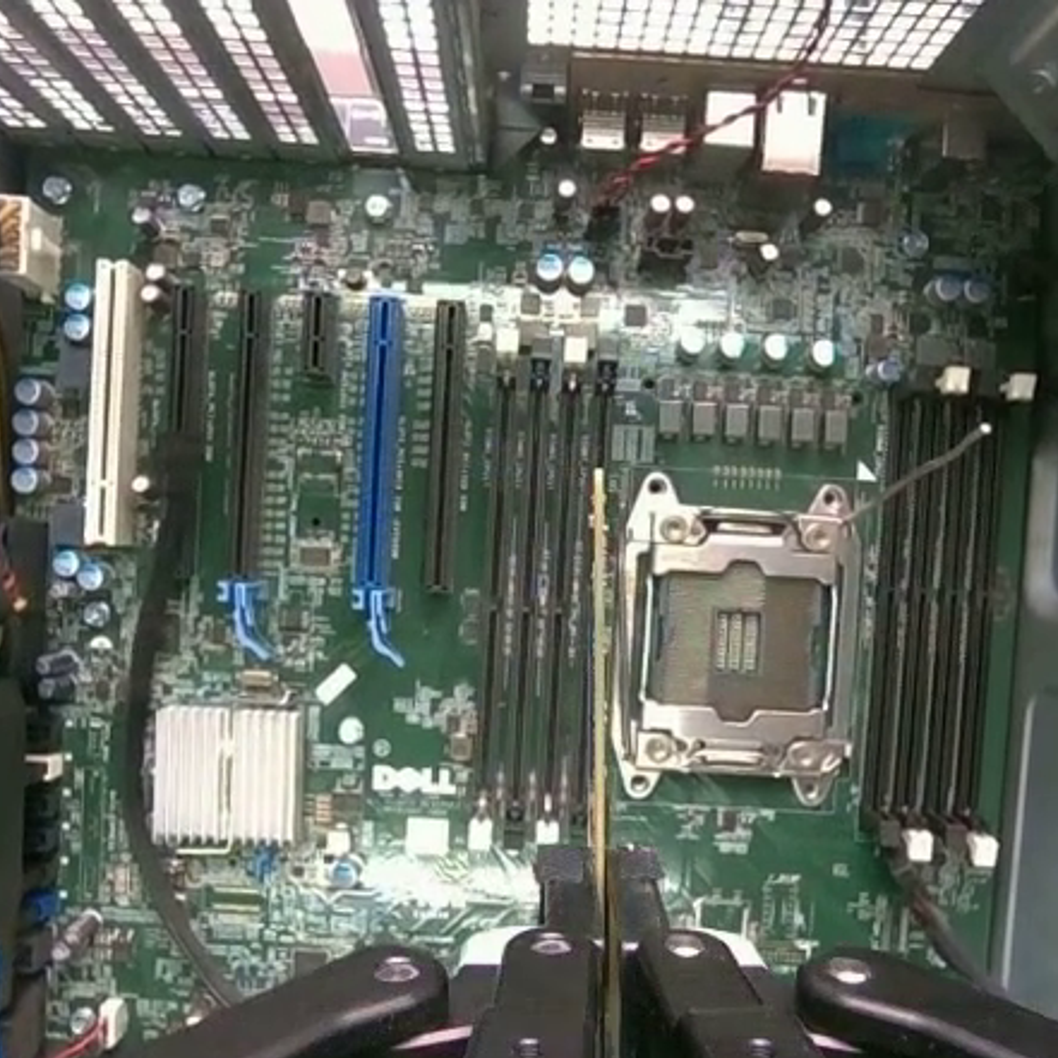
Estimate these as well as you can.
- estimated width of the silver heatsink @ (226, 761) (centimetres): 4.6
